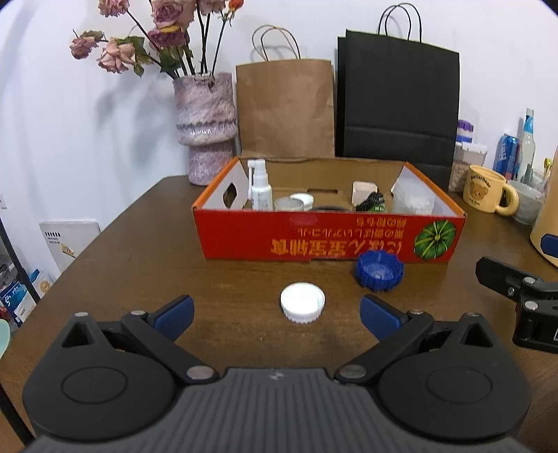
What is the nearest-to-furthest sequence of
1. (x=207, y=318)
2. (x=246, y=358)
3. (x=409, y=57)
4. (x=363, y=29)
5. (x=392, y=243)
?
(x=246, y=358)
(x=207, y=318)
(x=392, y=243)
(x=409, y=57)
(x=363, y=29)

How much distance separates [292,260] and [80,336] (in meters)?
0.256

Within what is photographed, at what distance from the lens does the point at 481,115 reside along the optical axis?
1.618 ft

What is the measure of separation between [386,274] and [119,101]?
0.757 m

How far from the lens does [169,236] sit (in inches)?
14.72

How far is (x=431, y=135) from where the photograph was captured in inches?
17.52

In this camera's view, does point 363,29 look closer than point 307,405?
No

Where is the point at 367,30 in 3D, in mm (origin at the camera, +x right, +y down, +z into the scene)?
(205, -464, 435)

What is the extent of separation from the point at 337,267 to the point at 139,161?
631 mm

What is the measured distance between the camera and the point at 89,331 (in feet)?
0.222

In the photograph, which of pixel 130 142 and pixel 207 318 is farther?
pixel 130 142

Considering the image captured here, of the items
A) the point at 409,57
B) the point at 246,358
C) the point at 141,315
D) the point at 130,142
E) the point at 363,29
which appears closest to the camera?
the point at 141,315

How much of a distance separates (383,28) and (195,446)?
0.697m

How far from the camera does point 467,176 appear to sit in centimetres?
45.2

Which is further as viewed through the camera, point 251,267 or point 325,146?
point 325,146

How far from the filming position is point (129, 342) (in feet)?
0.258

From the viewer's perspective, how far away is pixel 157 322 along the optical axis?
96 mm

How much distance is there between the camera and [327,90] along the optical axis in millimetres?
478

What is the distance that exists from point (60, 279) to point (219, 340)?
0.276 metres

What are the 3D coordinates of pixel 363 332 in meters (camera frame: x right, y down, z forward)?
(0.079, 0.092, 0.218)

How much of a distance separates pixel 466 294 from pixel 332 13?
0.608 metres

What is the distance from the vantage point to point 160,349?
0.068m

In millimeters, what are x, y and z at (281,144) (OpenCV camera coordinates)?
(8, -188, 532)
